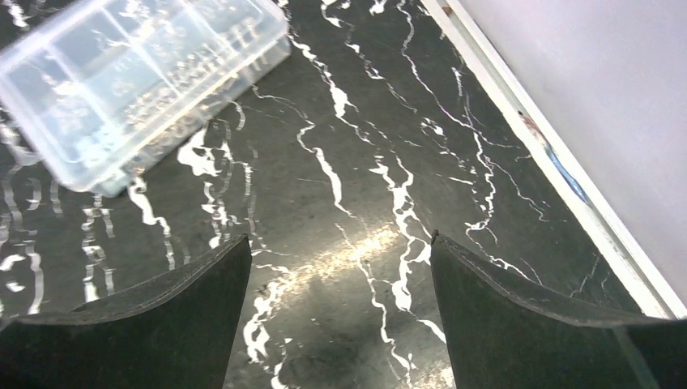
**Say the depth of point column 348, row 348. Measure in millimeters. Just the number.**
239

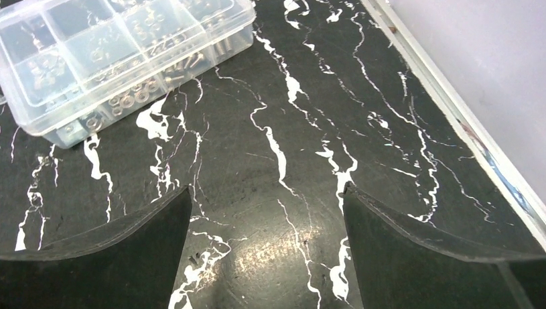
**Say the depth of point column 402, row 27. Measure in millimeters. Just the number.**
295

